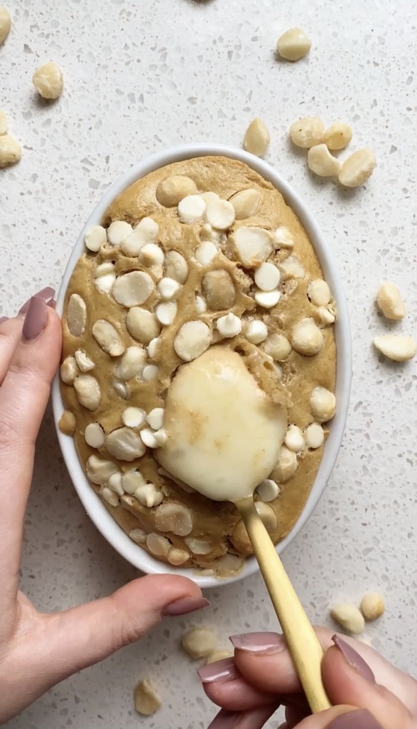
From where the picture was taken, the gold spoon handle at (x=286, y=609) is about 39 cm away.
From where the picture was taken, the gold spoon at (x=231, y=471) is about 41 cm away.
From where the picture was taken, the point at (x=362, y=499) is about 49 cm away.
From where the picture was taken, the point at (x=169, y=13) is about 49 cm away.
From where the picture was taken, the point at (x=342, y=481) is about 49 cm away.
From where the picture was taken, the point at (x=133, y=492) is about 44 cm away.
